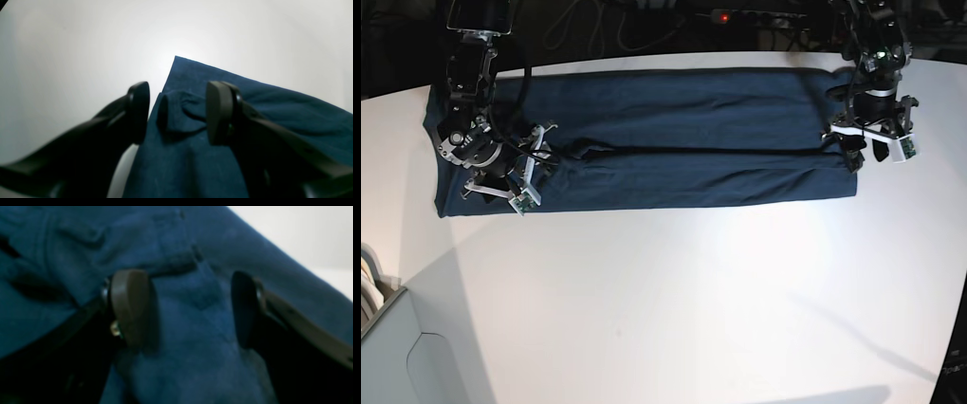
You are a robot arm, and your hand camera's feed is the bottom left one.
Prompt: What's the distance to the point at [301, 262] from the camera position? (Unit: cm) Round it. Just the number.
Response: 13

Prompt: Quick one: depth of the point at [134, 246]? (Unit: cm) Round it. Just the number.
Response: 12

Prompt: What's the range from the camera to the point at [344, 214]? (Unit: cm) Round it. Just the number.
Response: 14

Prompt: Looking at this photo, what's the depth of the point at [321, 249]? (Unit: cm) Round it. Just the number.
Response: 14

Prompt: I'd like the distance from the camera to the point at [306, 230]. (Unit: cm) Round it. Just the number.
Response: 14

